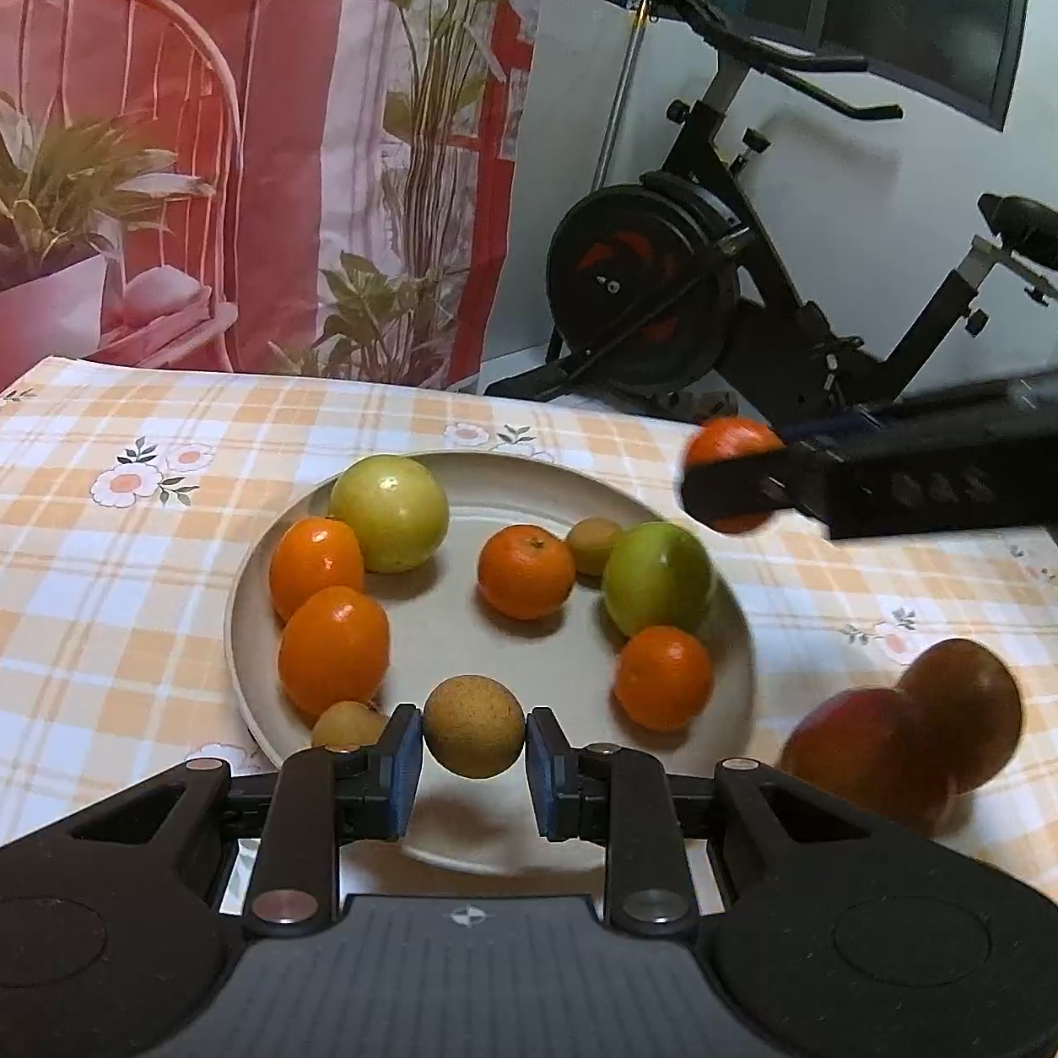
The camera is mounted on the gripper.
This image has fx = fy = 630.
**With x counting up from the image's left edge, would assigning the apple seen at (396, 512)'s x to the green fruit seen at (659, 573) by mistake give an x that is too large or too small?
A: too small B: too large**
A: too small

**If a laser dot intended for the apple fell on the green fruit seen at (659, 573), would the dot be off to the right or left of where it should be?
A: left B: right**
B: right

